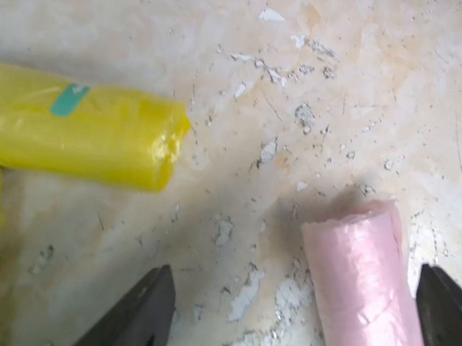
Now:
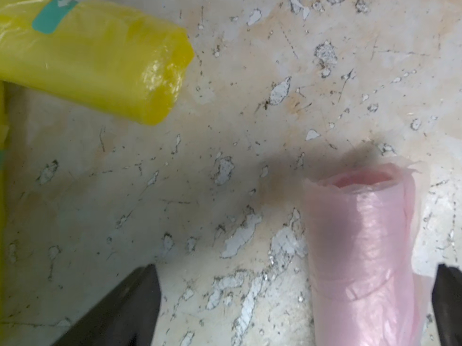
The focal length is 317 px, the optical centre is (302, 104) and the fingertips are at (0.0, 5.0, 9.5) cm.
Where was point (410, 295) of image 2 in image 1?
[414, 314]
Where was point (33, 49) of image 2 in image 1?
[49, 132]
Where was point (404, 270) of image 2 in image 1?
[404, 291]
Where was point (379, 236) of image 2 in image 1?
[378, 259]
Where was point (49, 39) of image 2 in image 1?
[65, 121]
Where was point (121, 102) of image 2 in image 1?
[132, 173]
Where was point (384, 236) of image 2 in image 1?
[382, 259]
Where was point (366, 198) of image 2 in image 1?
[362, 225]
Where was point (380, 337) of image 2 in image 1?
out of view
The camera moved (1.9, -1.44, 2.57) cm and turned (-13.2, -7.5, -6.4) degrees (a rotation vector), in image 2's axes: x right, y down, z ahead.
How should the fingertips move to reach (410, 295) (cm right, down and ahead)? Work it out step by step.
Match in image 1: (414, 314)
Lens distortion: small
With the camera's turn undone = (414, 314) rotated by (13.2, 7.5, 6.4) degrees = (427, 241)
Parallax in y = 241 - 295 = -54 px
Pixels from centre = 241 - 104 = 137 px
Depth = (focal length · move down - pixels from centre · move ahead) / parallax = (317 · (-1.44) - 137 · 2.57) / (-54) = (-456.48 - 352.09) / (-54) = -808.57 / (-54) = 15.0 cm
Right of the camera ≈ 5.2 cm
Down from the camera ≈ 8.5 cm
From the fingertips = (right, down, depth) - fingertips = (5.2, 8.5, 15.0) - (0.0, 5.0, 9.5) = (5.2, 3.5, 5.5) cm
Between the fingers? no
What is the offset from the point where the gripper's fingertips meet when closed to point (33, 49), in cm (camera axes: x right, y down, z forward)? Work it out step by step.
Match in image 1: (49, 132)
Lens distortion: small
With the camera's turn undone = (49, 132) rotated by (13.2, 7.5, 6.4) degrees = (110, 35)
Parallax in x = 110 - 33 = 77 px
Pixels from centre = 110 - 302 = -192 px
Depth = (focal length · move right - pixels from centre · move ahead) / parallax = (317 · 1.9 - (-192) · 2.57) / 77 = (602.3 - (-493.44)) / 77 = 1095.74 / 77 = 14.2 cm
Right of the camera ≈ -12.0 cm
Down from the camera ≈ -2.3 cm
From the fingertips = (right, down, depth) - fingertips = (-12.0, -2.3, 14.2) - (0.0, 5.0, 9.5) = (-12.0, -7.3, 4.7) cm
Between the fingers? no
